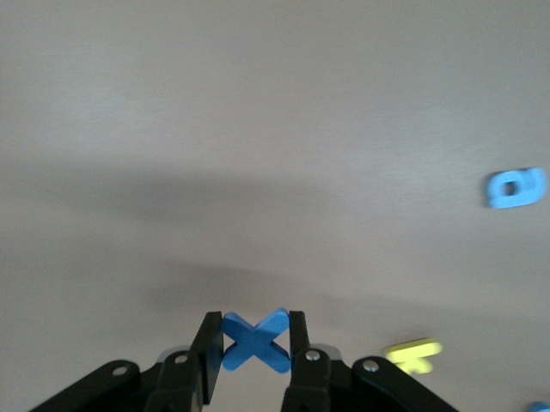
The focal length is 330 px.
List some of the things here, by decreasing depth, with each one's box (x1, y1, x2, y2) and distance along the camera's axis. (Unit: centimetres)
- yellow foam letter: [386, 338, 443, 374]; 23.1 cm
- blue foam letter: [487, 168, 547, 209]; 21.0 cm

